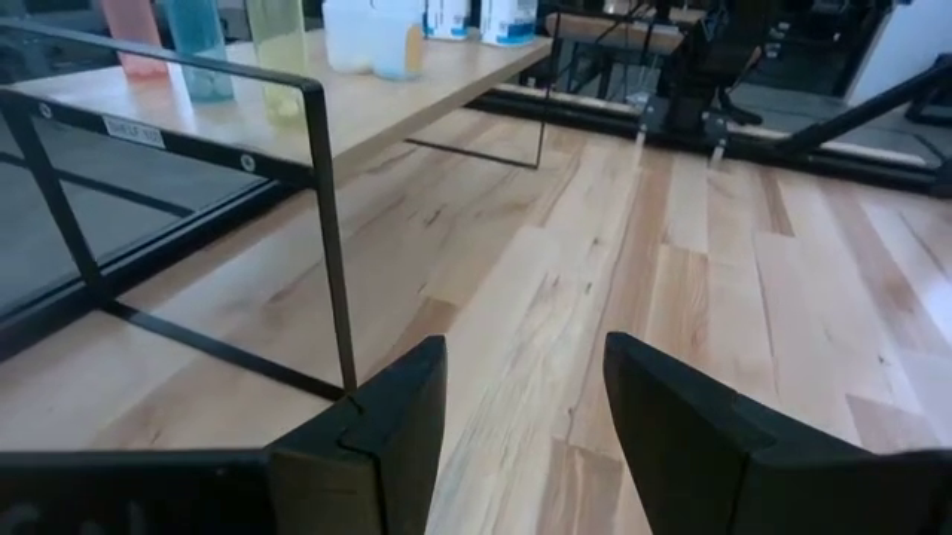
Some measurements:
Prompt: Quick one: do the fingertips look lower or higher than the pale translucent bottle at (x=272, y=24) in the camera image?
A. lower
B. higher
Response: A. lower

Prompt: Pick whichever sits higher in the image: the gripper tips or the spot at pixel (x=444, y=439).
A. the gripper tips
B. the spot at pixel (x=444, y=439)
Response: A. the gripper tips

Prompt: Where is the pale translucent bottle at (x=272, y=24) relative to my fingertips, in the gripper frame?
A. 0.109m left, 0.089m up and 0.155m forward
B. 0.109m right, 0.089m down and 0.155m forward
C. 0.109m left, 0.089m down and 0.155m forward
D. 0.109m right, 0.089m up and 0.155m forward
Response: A. 0.109m left, 0.089m up and 0.155m forward

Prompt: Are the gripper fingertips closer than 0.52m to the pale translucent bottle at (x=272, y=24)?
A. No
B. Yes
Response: B. Yes

